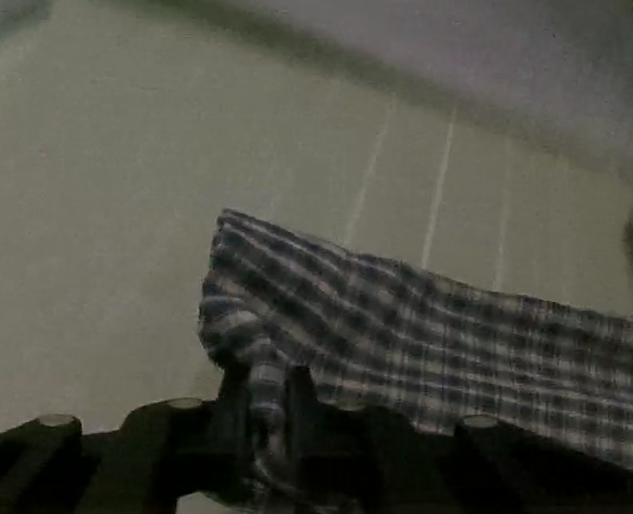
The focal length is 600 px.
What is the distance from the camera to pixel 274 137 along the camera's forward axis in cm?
30.1

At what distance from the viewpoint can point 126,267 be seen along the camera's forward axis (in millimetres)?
234

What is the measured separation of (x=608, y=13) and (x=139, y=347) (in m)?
0.377

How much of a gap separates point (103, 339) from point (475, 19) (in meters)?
0.314

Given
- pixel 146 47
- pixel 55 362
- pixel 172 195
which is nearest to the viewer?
pixel 55 362

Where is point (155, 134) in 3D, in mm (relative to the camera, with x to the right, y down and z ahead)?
(-80, -61, 286)

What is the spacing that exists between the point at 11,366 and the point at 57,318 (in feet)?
0.089

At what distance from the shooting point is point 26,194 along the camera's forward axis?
0.808 ft

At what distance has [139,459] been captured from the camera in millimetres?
79

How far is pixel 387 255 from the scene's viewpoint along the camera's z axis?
267 mm

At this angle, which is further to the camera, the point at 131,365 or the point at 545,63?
the point at 545,63

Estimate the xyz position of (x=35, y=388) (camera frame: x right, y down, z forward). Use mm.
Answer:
(-100, 49, 194)

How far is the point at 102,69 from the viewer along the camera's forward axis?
1.023 feet

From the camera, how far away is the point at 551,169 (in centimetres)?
33.2

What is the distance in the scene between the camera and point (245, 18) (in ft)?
1.218

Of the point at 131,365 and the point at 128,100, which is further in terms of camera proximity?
the point at 128,100

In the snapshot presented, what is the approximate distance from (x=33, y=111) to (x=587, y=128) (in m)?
0.344

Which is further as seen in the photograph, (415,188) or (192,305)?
(415,188)

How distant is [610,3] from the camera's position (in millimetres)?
359

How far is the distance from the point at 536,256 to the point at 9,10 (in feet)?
1.097

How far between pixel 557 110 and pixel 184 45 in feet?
0.818

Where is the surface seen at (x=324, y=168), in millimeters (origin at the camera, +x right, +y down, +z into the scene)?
(4, -44, 294)

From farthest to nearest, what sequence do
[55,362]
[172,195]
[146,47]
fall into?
[146,47] > [172,195] > [55,362]
